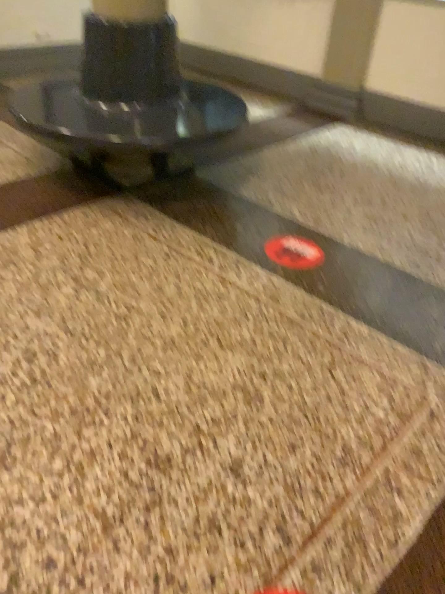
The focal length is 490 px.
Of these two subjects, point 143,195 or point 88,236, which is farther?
point 143,195

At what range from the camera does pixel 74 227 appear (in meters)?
2.53

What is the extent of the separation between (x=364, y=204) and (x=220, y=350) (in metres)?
1.65

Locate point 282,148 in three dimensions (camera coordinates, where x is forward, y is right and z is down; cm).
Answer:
(378, 47, -109)

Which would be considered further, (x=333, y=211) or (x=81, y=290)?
(x=333, y=211)

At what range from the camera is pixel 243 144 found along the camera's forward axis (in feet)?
12.4

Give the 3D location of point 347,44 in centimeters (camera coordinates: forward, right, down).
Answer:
(425, 109, -212)

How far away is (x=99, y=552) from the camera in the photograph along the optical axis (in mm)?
1217

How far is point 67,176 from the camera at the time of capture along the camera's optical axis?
3.03 meters

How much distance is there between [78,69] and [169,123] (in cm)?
125

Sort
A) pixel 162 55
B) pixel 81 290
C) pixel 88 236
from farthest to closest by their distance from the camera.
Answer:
pixel 162 55
pixel 88 236
pixel 81 290

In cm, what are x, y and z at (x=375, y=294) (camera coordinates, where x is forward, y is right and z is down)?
(223, 69, 2)

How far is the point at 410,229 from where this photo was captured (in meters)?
2.79

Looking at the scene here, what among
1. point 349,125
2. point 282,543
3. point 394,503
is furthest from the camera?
point 349,125

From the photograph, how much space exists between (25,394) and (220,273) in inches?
40.0

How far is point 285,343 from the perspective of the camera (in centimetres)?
191

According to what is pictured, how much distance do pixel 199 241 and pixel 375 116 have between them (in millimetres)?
2671

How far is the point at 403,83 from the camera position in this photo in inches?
162

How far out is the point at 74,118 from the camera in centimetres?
253

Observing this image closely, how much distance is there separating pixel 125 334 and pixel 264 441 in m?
0.68

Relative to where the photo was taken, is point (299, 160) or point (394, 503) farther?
point (299, 160)

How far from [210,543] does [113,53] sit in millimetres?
2346

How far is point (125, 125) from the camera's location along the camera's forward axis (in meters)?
2.52
